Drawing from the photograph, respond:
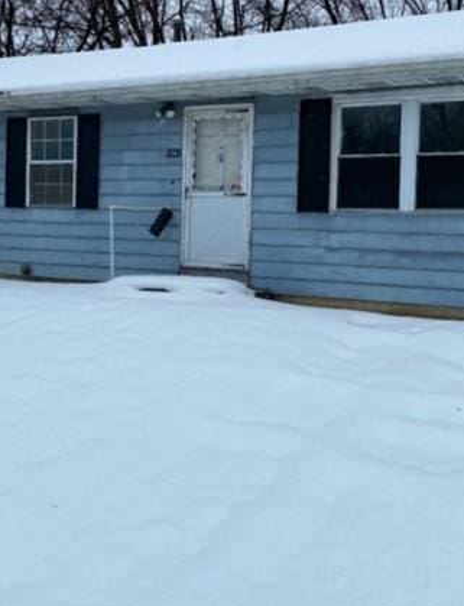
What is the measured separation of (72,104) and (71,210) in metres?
1.32

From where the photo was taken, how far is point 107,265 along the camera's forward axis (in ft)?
32.5

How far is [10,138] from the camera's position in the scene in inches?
409

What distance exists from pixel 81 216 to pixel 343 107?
360 cm

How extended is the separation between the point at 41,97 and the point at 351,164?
388 centimetres

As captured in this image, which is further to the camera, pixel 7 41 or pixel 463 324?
pixel 7 41

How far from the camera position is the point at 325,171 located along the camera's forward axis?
8.47 meters

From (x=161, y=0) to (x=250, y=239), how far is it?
45.5ft

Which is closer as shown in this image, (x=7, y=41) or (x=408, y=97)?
(x=408, y=97)

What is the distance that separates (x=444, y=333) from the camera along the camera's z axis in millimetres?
6452

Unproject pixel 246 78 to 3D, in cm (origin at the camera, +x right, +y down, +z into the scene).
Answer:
(15, -230, 821)

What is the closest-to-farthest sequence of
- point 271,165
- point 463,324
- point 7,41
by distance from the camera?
point 463,324 < point 271,165 < point 7,41

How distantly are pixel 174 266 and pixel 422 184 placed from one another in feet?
9.89

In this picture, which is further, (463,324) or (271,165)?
(271,165)

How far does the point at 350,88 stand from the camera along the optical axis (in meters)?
8.10

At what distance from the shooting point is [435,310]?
8081 millimetres

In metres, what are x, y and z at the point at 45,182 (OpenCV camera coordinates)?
(-2.42, -1.56, 10.35)

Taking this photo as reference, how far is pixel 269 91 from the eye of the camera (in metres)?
8.40

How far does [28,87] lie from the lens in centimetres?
986

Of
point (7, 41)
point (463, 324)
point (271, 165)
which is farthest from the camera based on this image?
point (7, 41)

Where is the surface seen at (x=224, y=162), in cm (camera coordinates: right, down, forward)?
(-8, -160, 918)

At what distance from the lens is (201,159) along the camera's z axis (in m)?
9.30

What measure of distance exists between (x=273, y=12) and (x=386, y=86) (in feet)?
44.3
